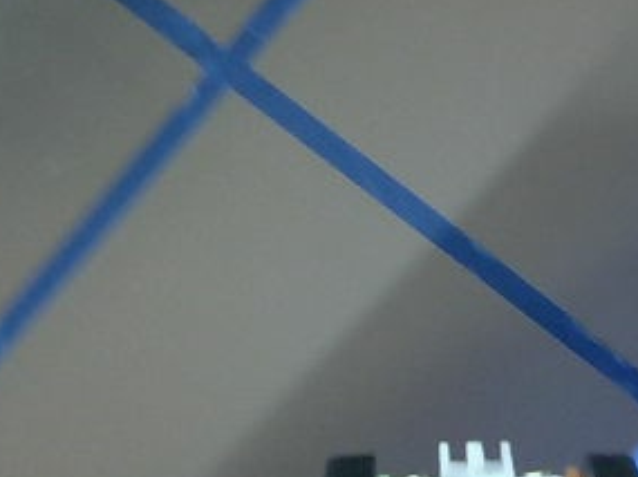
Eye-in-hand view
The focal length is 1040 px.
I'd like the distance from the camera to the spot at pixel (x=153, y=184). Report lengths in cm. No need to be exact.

Close to 36 cm.

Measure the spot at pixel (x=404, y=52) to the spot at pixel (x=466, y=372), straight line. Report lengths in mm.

My estimate is 123 mm.

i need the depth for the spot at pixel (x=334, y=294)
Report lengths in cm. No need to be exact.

The spot at pixel (x=334, y=294) sits about 38 cm away.

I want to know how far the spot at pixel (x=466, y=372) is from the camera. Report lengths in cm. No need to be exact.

The depth is 39 cm.

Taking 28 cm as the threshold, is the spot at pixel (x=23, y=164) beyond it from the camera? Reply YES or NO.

YES

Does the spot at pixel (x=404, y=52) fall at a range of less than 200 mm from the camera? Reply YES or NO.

NO

